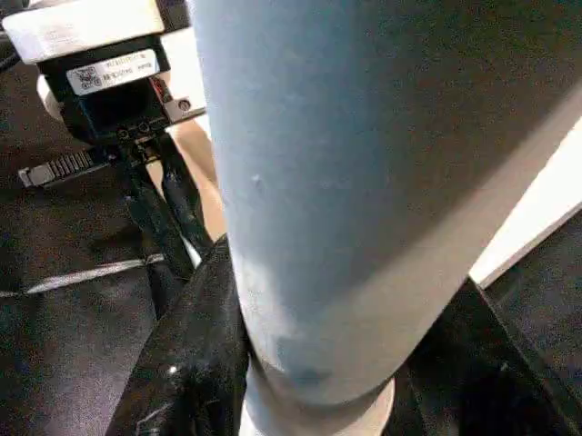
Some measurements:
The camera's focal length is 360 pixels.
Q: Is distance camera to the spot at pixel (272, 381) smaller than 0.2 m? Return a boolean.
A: true
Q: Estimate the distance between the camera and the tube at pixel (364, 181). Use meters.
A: Approximately 0.046 m.
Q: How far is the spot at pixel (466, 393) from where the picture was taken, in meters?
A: Somewhere near 0.067 m.
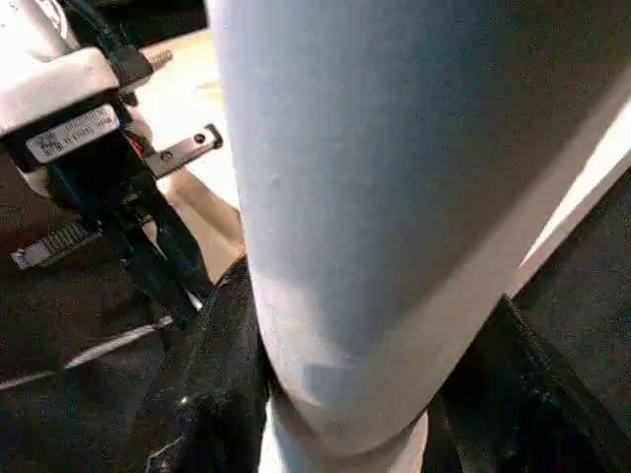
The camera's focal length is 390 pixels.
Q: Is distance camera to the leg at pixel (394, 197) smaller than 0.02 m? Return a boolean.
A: false
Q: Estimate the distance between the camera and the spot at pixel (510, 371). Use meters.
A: Approximately 0.066 m.
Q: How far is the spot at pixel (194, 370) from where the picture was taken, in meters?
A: Somewhere near 0.063 m.
